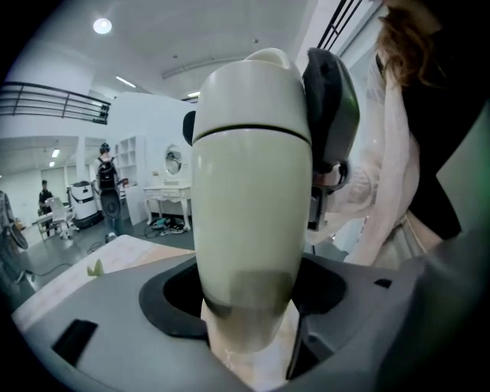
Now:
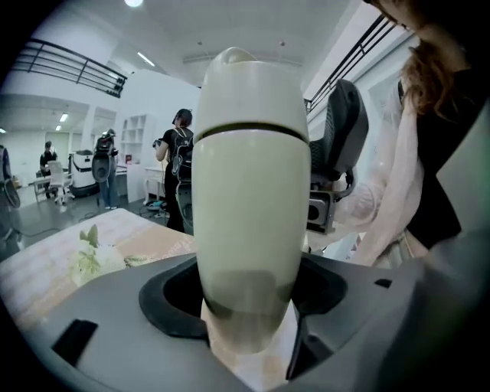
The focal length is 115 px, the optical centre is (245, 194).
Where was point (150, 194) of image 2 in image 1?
[152, 213]
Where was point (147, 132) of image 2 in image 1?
[139, 153]
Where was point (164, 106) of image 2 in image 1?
[151, 124]
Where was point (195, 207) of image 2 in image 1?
moved
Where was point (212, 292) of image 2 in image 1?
moved
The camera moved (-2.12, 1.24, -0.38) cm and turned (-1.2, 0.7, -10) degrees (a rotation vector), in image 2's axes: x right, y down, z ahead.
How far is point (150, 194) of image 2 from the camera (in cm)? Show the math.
Match in image 1: (152, 213)
Lens distortion: too large to triangulate
Depth by eye ≈ 231.7 cm
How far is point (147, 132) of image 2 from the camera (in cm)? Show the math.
Match in image 1: (139, 153)
Lens distortion: too large to triangulate
Depth by eye ≈ 185.9 cm
